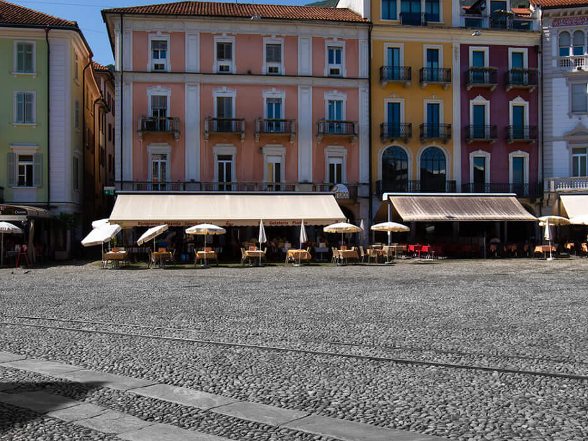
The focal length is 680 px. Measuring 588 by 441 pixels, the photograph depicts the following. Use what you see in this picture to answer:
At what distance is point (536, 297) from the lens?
49.7 feet

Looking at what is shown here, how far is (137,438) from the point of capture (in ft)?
17.5

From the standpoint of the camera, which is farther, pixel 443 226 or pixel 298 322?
pixel 443 226

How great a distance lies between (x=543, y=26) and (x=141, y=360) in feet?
114

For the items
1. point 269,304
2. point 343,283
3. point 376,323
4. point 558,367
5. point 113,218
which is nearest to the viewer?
point 558,367

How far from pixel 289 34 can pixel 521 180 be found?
15.0m

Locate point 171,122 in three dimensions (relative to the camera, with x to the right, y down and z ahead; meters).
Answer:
(-6.08, -4.94, 33.73)

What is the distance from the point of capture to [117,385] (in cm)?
695

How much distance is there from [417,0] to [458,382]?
32.8 metres

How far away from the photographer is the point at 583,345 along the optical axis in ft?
29.9

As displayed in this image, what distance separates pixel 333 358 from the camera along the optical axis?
833 cm

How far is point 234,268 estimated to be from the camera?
26.3 metres

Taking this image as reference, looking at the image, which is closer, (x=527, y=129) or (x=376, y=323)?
(x=376, y=323)

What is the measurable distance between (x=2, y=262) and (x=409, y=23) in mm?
23498

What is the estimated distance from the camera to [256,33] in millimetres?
34715

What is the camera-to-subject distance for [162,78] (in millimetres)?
33781

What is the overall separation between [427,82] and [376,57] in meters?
3.10

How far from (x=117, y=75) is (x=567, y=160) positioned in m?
24.2

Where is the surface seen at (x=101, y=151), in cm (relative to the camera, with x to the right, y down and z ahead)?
(-1313, -475, 4643)

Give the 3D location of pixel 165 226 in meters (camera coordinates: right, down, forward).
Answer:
(-5.08, 0.20, 27.11)

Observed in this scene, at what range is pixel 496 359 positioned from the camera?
8.18 m

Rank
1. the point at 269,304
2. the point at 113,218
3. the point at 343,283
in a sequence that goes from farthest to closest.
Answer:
the point at 113,218
the point at 343,283
the point at 269,304
